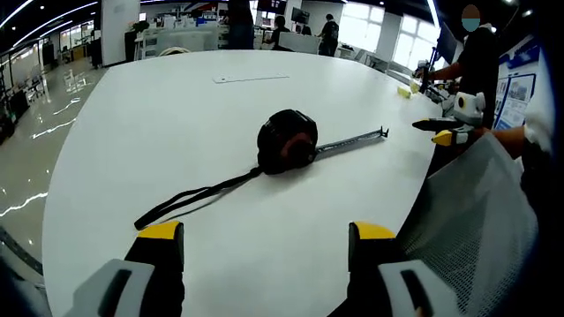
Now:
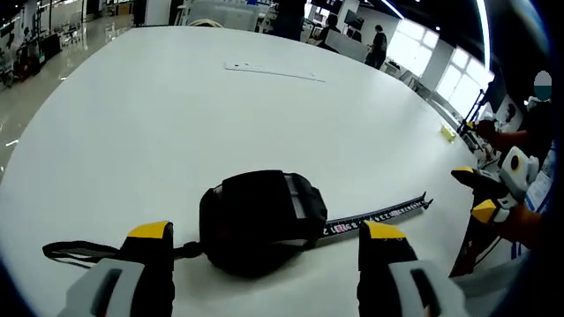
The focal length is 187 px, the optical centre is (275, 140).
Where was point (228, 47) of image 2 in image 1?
[207, 67]
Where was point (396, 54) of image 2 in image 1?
[347, 37]
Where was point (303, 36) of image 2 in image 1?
[255, 43]
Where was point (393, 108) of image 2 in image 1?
[348, 84]
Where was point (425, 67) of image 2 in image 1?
[377, 42]
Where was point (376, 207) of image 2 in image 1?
[348, 137]
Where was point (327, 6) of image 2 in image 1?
[273, 9]
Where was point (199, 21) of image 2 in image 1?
[168, 50]
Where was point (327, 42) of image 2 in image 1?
[280, 43]
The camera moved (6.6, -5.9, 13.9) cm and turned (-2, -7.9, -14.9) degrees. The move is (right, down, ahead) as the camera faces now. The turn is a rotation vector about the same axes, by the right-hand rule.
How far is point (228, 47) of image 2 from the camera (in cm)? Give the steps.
Match in image 1: (207, 67)
Lens distortion: too large to triangulate
Depth: about 55.0 cm
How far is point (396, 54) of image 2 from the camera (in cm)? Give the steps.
Match in image 1: (347, 37)
Lens distortion: too large to triangulate
Depth: about 466.8 cm
